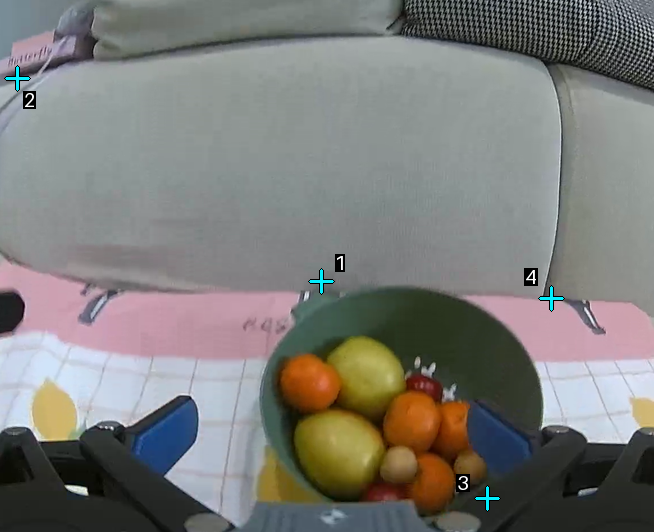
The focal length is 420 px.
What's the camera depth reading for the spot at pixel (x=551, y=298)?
I'd say 16 in.

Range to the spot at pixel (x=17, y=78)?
Approximately 16 in.

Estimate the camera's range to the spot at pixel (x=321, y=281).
17 in from the camera.

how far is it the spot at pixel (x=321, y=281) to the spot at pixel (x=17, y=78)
approx 19 in

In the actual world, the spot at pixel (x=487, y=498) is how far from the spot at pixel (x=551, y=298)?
Just about 16 in.

